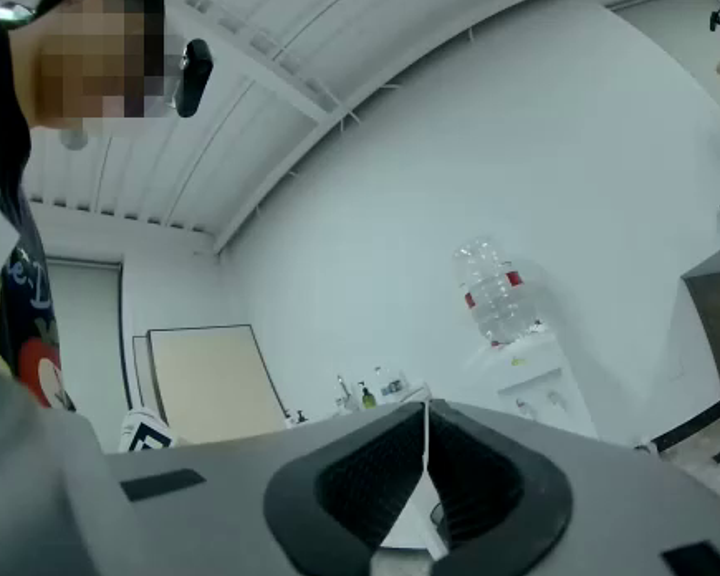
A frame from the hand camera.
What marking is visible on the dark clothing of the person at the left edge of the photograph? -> The dark clothing bears light-coloured lettering and a red graphic.
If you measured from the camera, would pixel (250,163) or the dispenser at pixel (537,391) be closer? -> The dispenser at pixel (537,391).
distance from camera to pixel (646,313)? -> 622 mm.
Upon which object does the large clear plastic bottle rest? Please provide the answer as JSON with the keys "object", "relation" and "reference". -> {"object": "large clear plastic bottle", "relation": "on", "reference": "white water dispenser"}
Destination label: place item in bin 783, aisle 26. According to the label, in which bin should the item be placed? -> The item should be placed in bin 783.
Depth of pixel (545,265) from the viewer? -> 929 mm.
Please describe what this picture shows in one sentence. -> The picture shows a white-walled room seen from behind a gripper with dark jaws, with a person at the left, a water dispenser, several small bottles and a framed tan board in the background.
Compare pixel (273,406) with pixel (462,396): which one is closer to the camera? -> Pixel (462,396).
